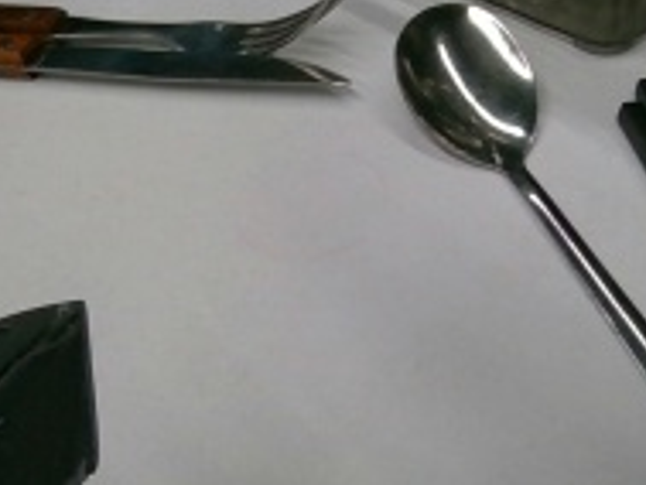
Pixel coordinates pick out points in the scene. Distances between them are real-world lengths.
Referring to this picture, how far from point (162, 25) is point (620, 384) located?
7.31 inches

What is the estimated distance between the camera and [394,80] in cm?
22.1

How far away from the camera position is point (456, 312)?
0.527ft

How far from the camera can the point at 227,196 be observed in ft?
0.649

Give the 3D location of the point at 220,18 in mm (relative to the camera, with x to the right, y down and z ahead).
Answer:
(-34, -76, 259)

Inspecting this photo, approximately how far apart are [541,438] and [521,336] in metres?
0.024

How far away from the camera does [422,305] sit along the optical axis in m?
0.164

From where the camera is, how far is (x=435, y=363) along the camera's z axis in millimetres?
153

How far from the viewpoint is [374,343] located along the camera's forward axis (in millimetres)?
159

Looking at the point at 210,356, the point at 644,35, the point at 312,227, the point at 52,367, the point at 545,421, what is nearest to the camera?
the point at 52,367

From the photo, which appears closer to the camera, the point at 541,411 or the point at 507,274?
the point at 541,411

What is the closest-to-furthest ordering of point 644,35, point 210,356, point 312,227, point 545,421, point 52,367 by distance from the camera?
point 52,367
point 545,421
point 210,356
point 312,227
point 644,35

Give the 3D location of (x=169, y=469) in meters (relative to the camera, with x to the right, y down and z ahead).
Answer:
(-0.030, 0.045, 0.147)

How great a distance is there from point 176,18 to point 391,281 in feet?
0.474

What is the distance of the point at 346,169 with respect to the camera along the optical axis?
0.647 ft

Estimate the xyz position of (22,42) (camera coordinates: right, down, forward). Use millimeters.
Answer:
(-97, -65, 250)

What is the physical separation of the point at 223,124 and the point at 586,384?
127 millimetres

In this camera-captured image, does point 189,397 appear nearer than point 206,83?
Yes

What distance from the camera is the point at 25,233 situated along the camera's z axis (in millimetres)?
201

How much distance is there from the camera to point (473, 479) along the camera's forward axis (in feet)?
0.441

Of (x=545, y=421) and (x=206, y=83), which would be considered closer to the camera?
(x=545, y=421)

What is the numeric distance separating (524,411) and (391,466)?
28mm
